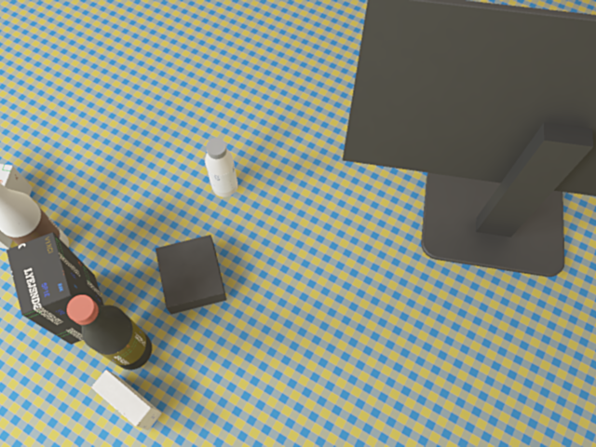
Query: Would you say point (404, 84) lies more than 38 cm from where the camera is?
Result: Yes.
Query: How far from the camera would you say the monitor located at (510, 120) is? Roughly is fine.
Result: 69 cm.
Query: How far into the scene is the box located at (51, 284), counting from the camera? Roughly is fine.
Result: 71 cm.
